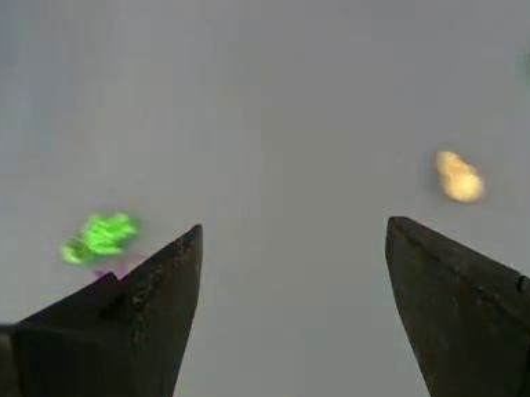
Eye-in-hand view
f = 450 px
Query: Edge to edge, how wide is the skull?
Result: 1.7 centimeters
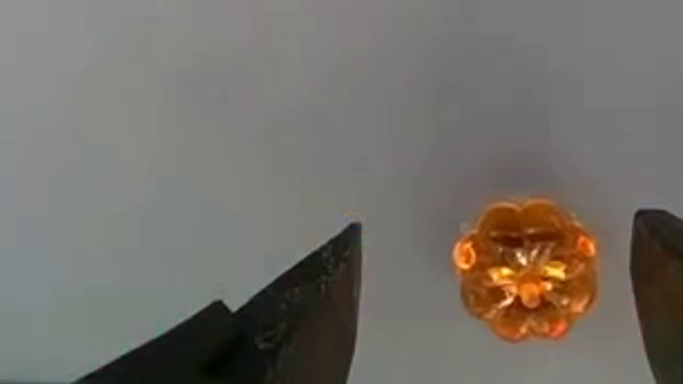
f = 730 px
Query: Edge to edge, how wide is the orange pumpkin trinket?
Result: 2.2 centimeters
